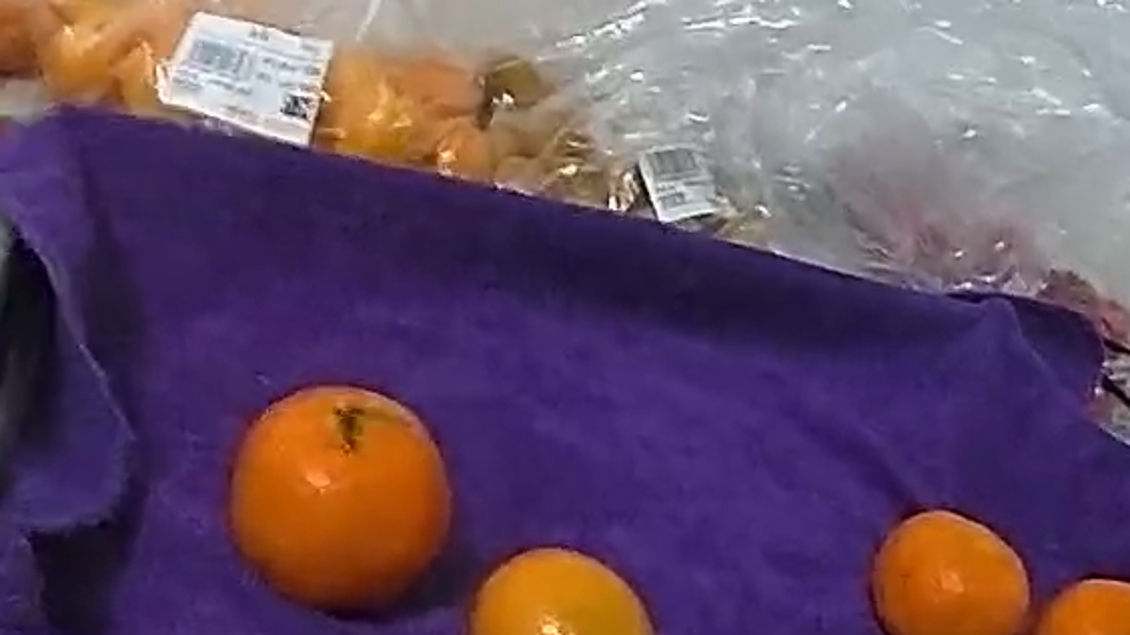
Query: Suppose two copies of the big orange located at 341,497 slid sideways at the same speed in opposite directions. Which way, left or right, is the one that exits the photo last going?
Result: right
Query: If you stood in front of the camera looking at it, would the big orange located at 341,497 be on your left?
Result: no
